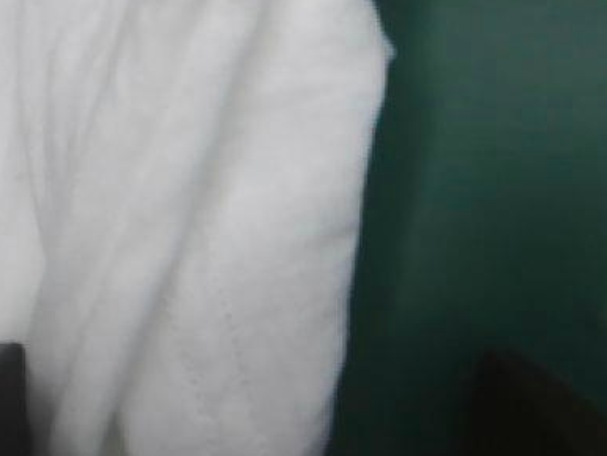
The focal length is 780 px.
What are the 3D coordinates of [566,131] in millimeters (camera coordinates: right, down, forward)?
(40, -15, 121)

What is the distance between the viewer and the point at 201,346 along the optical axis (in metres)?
0.102

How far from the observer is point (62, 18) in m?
0.130

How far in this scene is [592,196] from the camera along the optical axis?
0.121 metres

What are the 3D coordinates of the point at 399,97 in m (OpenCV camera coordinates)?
(0.016, -0.021, 0.129)

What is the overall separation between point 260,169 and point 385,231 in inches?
1.41

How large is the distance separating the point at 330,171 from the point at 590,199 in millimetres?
44

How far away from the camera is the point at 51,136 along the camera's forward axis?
0.129 m

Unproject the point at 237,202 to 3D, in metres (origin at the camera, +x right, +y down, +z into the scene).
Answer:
(-0.009, -0.003, 0.100)

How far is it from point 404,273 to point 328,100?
0.128 ft

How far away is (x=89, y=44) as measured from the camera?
127 mm

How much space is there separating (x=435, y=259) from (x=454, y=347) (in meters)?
0.014

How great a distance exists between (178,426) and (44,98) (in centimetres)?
6.2

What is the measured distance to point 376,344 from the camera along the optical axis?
131mm

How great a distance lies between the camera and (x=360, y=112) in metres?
0.103

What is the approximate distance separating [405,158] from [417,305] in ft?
0.078

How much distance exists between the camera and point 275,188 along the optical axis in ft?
0.330

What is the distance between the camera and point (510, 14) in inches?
4.84
